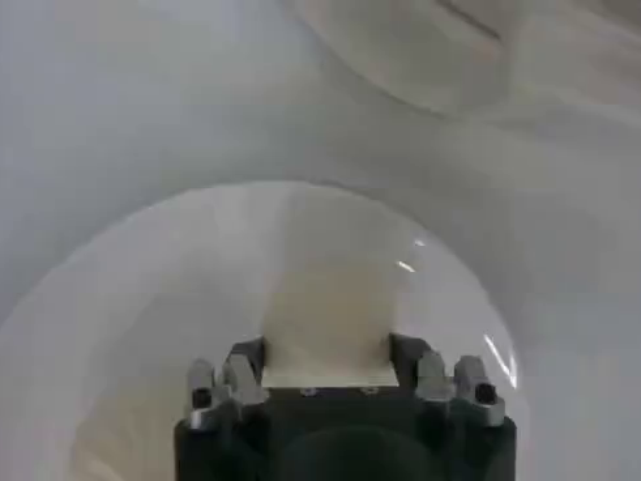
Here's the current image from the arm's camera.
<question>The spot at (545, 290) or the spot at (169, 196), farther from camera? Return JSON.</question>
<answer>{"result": "spot at (545, 290)"}</answer>
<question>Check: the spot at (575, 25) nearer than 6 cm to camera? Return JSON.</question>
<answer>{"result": false}</answer>
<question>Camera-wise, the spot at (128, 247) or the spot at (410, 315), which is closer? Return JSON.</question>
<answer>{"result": "spot at (128, 247)"}</answer>
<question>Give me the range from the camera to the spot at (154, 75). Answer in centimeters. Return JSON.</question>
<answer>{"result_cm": 24.4}</answer>
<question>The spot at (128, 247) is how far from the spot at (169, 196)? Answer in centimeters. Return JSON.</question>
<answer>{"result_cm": 3.9}</answer>
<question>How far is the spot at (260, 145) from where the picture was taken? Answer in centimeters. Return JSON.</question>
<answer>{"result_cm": 26.1}</answer>
